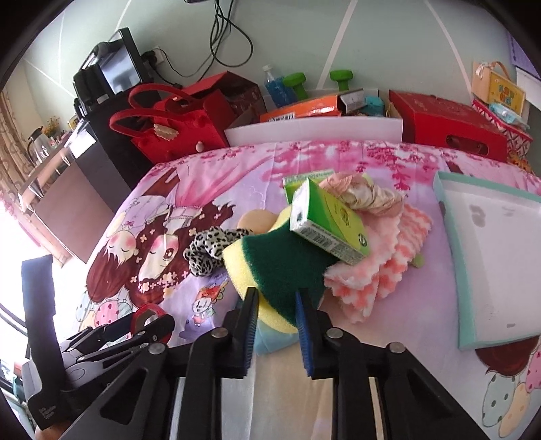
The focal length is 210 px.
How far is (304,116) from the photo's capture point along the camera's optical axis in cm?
39.4

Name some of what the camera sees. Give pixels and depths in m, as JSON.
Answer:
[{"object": "teal-rimmed white tray", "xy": [450, 237], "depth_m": 0.176}, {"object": "beige scrunchie", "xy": [362, 196], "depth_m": 0.161}, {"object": "red bag", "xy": [169, 125], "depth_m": 0.419}, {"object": "green box", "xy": [330, 223], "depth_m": 0.133}]

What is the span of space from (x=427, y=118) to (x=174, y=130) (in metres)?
0.616

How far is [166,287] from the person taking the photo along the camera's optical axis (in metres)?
0.237

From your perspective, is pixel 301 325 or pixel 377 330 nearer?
pixel 301 325

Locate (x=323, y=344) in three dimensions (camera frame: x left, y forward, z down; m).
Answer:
(-0.019, 0.072, 0.041)

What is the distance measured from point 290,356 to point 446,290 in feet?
0.547

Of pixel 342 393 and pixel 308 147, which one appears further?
pixel 308 147

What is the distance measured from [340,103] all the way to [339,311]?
0.382m

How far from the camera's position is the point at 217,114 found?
1.372 ft

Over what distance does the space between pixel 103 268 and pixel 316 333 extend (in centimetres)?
38.6

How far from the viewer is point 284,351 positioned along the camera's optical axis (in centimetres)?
16.3

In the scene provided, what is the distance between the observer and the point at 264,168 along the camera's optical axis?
34.9 cm

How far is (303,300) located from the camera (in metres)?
0.104

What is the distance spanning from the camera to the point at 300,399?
0.437ft

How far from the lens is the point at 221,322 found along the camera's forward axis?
152mm

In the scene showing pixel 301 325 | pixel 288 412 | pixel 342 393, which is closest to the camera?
pixel 342 393

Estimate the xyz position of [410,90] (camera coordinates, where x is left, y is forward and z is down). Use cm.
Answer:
(-45.0, 44.0, -48.8)
